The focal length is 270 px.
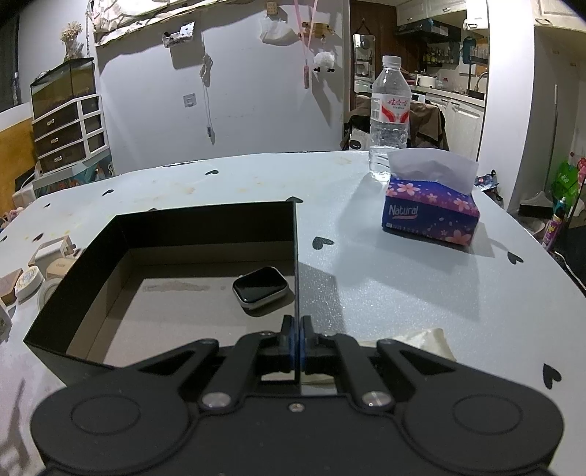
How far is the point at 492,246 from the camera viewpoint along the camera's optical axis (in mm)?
291

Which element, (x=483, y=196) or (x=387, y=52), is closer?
(x=483, y=196)

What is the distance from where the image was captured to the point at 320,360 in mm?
89

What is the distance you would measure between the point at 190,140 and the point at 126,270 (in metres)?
1.005

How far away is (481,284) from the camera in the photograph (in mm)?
239

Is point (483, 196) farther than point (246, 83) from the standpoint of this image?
No

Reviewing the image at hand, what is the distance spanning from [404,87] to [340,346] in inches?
17.19

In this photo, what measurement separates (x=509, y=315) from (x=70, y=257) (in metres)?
0.494

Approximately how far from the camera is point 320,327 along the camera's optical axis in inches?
8.38

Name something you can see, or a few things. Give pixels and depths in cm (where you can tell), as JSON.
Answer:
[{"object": "purple tissue pack", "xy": [430, 211], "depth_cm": 28.1}, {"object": "cream cloth", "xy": [421, 342]}, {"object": "water bottle", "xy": [390, 110]}, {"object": "black open box", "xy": [205, 227], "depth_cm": 25.5}, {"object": "table", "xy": [366, 278], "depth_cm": 25.7}]

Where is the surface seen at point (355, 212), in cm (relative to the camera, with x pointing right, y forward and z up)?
(7.6, 36.2, 5.7)

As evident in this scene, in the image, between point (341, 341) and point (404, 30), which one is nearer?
point (341, 341)

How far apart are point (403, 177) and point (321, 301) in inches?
7.42

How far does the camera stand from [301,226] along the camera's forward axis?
1.102ft

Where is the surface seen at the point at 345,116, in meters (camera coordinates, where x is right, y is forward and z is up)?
(0.202, 1.062, 0.592)

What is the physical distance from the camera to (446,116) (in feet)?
5.804

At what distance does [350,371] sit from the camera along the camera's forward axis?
2.66 inches

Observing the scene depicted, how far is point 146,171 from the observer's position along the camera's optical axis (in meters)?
0.564
